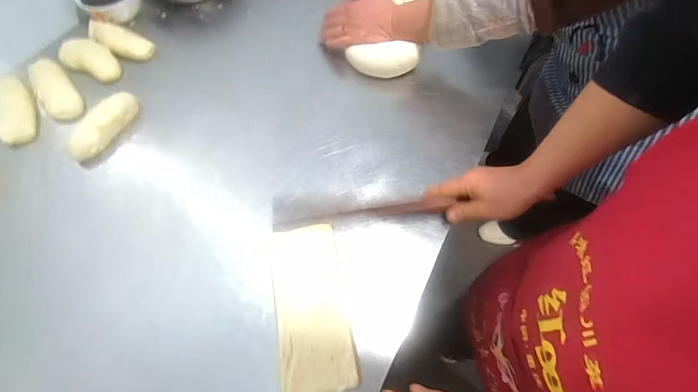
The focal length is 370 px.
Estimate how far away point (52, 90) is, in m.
0.613
